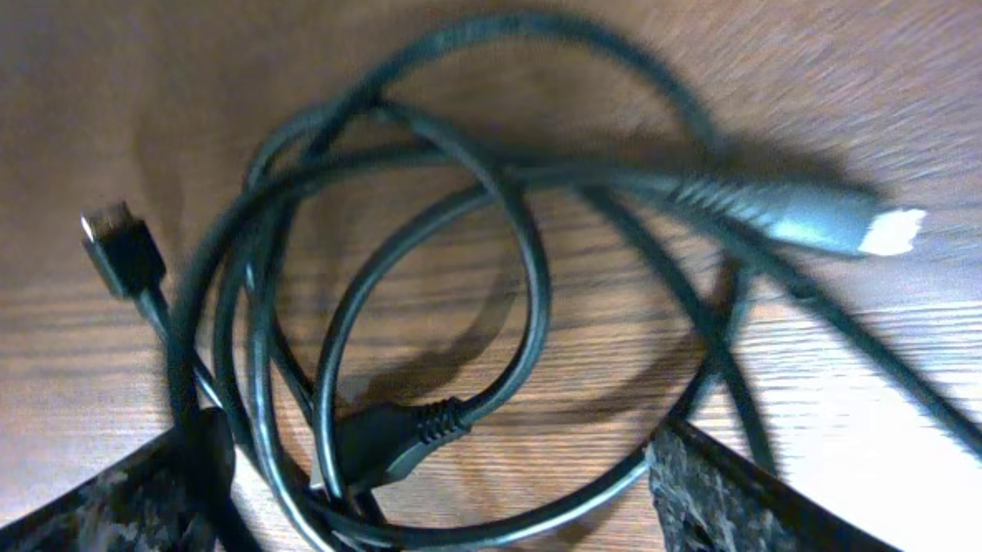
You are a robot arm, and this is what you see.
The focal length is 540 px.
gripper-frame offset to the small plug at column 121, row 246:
0.091 meters to the left, then 0.011 meters up, then 0.064 meters forward
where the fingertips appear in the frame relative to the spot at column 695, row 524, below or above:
above
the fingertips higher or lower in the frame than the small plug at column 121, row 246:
lower
